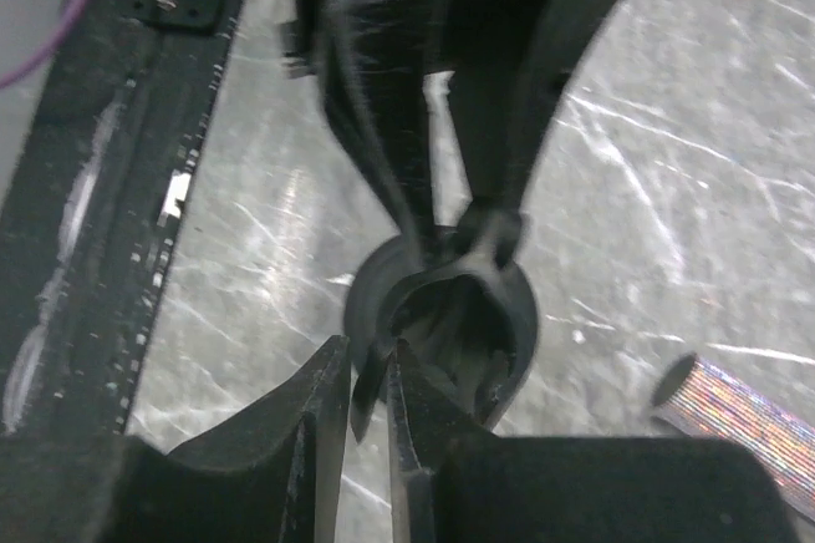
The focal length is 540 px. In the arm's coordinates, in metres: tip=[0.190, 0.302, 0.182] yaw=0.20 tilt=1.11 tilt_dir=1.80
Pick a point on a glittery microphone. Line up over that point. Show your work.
Glittery microphone: pixel (795, 448)
Going straight down, the gripper lands at: (390, 386)
Error right in the image: about 0.206 m
Error up in the image: about -0.033 m
Image right, in the arm's axes = (cos(yaw), sin(yaw)) = (cos(0.20), sin(0.20)) = (0.980, 0.199)
Image up, in the arm's axes = (-sin(yaw), cos(yaw)) = (-0.199, 0.980)
Move = error right * image right + error up * image up = 0.206 * (0.980, 0.199) + (-0.033) * (-0.199, 0.980) = (0.208, 0.009) m
Target = tip + move = (0.190, 0.302) + (0.208, 0.009) = (0.398, 0.311) m
Length of the move = sqrt(0.208^2 + 0.009^2) = 0.208 m
Lined up already (within 0.02 m)? 0.208 >= 0.02, so no
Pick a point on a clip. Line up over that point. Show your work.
Clip: pixel (472, 267)
Going straight down, the gripper lands at: (390, 386)
Error right in the image: about 0.028 m
Error up in the image: about 0.020 m
Image right, in the arm's axes = (cos(yaw), sin(yaw)) = (cos(0.20), sin(0.20)) = (0.980, 0.199)
Image up, in the arm's axes = (-sin(yaw), cos(yaw)) = (-0.199, 0.980)
Move = error right * image right + error up * image up = 0.028 * (0.980, 0.199) + 0.020 * (-0.199, 0.980) = (0.023, 0.025) m
Target = tip + move = (0.190, 0.302) + (0.023, 0.025) = (0.213, 0.327) m
Length of the move = sqrt(0.023^2 + 0.025^2) = 0.034 m
Lined up already (within 0.02 m)? 0.034 >= 0.02, so no
